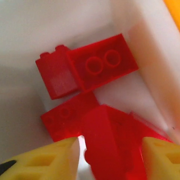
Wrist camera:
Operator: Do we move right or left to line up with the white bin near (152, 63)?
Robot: Right, no doubt.
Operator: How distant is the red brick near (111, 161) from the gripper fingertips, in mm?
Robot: Something like 14 mm.
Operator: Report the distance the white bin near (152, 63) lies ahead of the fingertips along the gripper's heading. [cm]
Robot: Around 1.5 cm forward.
